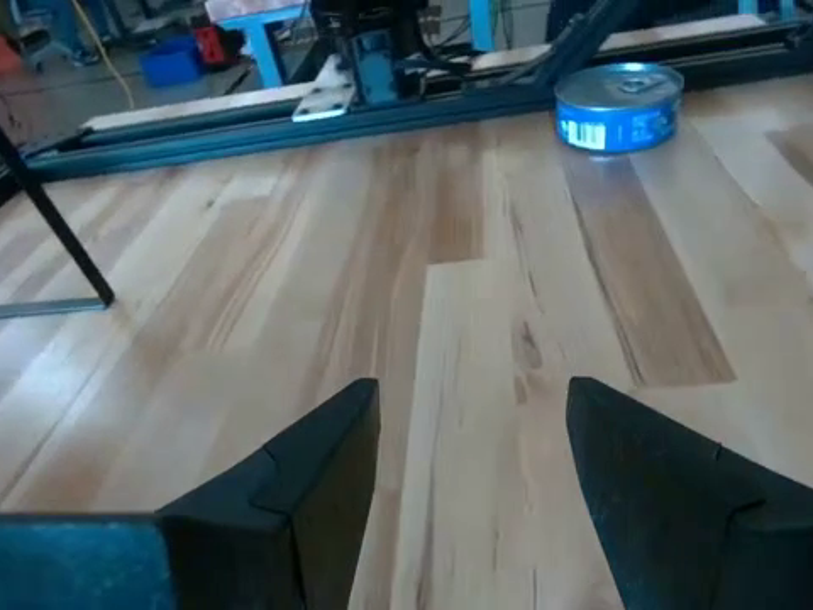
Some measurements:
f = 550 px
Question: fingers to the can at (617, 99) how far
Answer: The gap from the gripper tips to the can at (617, 99) is around 33.2 cm.

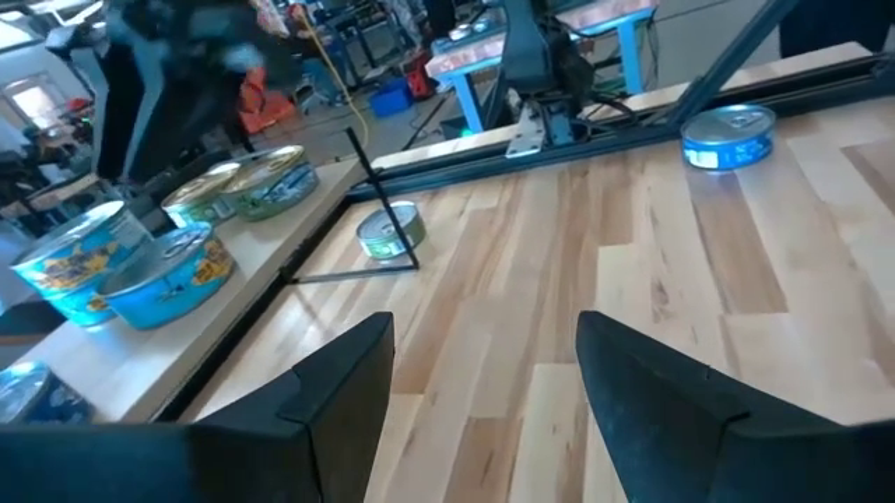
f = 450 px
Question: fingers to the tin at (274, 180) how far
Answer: The gap from the gripper tips to the tin at (274, 180) is around 33.6 cm.

